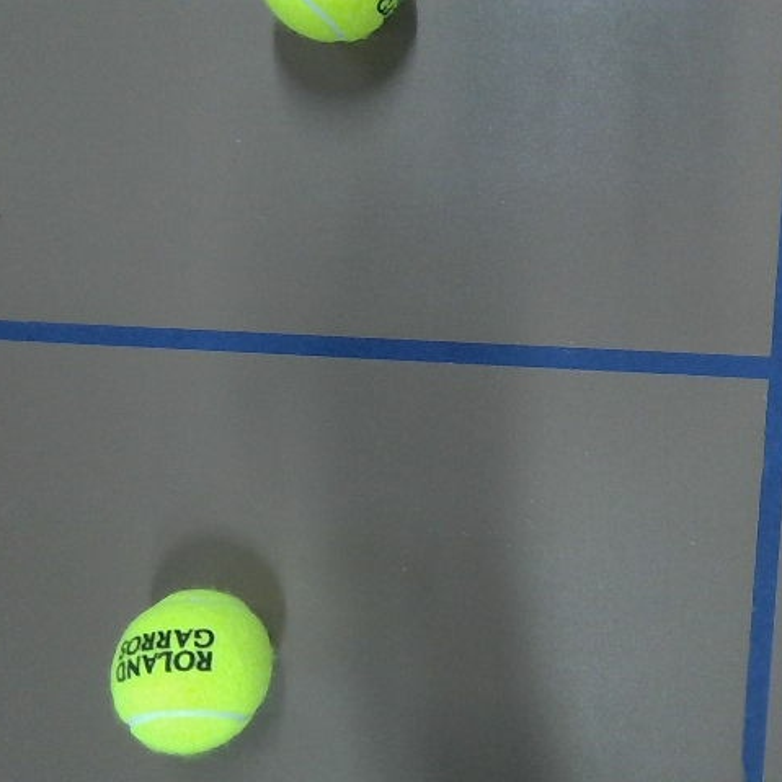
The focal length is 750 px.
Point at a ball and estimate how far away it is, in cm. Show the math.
Pixel: (193, 660)
Edges: (137, 617), (245, 725)
Span in the image = sqrt((245 - 137)^2 + (725 - 617)^2) = 153 px
Real span: about 6.7 cm
Distance = focal length * real span / span in the image = 750 * 6.7 / 153 = 32.8 cm
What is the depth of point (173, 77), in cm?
36.6
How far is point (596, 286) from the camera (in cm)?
34.7
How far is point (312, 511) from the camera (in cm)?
36.6
